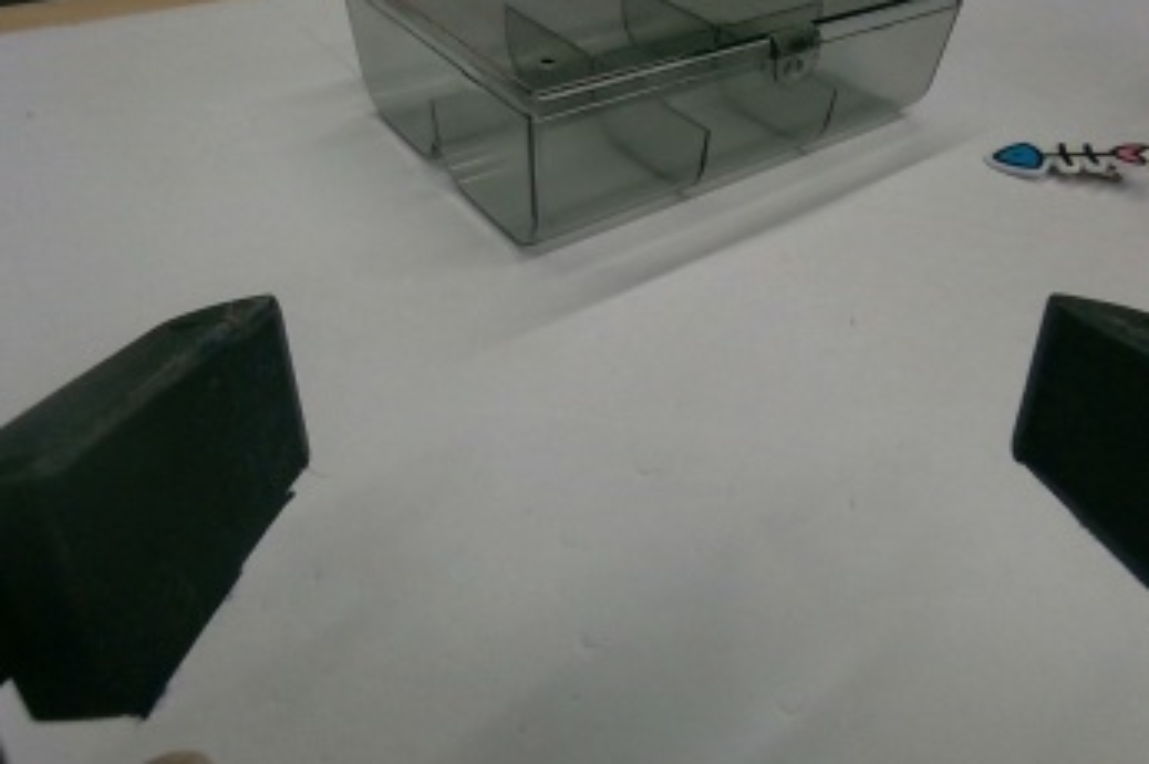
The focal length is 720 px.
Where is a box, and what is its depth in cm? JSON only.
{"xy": [652, 81], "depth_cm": 19.7}
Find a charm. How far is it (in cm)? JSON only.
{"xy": [1070, 154], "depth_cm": 27.5}
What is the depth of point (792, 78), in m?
0.23
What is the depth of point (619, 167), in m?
0.21
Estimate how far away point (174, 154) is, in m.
0.24
